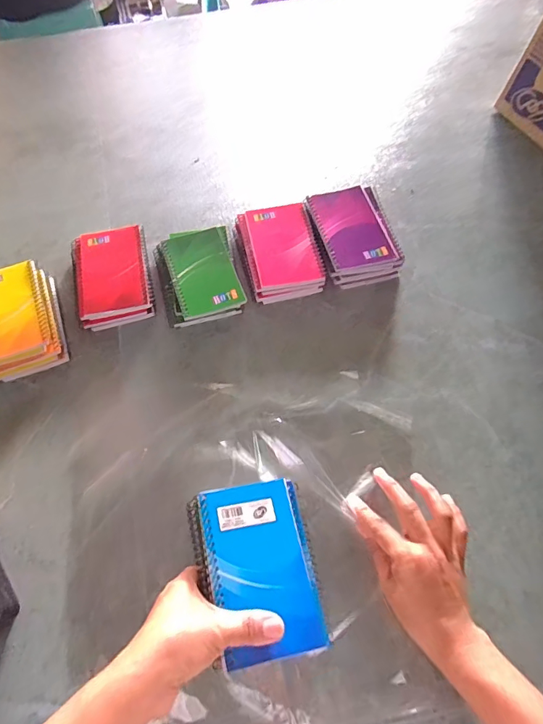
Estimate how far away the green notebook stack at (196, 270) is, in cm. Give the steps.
Endpoints: (189, 231), (210, 320)
Real span ≈ 12.1 cm
Span in pixels = √((210 - 189)² + (320 - 231)²) = 91 px
Focal length ≈ 430 px
Distance = focal length · real span / span in pixels = 430 · 12.1 / 91 = 57.2 cm
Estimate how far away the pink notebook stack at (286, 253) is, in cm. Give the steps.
Endpoints: (268, 207), (295, 298)
Real span ≈ 12.7 cm
Span in pixels = √((295 - 268)² + (298 - 207)²) = 95 px
Distance = focal length · real span / span in pixels = 430 · 12.7 / 95 = 57.5 cm
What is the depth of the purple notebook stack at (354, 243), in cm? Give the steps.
Endpoints: (339, 190), (373, 283)
Real span ≈ 13.4 cm
Span in pixels = √((373 - 339)² + (283 - 190)²) = 99 px
Distance = focal length · real span / span in pixels = 430 · 13.4 / 99 = 58.2 cm
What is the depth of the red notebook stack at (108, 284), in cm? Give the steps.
Endpoints: (101, 230), (117, 326)
Real span ≈ 12.7 cm
Span in pixels = √((117 - 101)² + (326 - 230)²) = 97 px
Distance = focal length · real span / span in pixels = 430 · 12.7 / 97 = 56.3 cm
